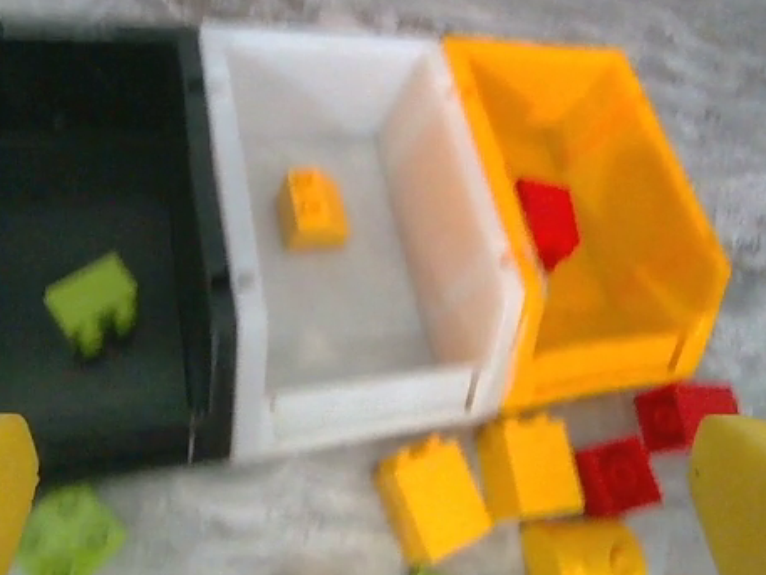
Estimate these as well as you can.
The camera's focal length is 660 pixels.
Prompt: If the lime green lego at pixel (93, 304) were knocked directly away from the red lego at pixel (672, 409), would it slide toward the left or right edge of the picture?
Response: left

Prompt: Would the horizontal pixel coordinate of the centre be smaller than that of the black container at pixel (32, 150)?
Response: no

Prompt: Sliding the orange bin at pixel (562, 116) straight sideways out of the frame, which way is the shorter trip, left or right?
Response: right

Prompt: Would the red lego at pixel (672, 409) get closer to the centre if the camera's view shifted right?
Response: yes

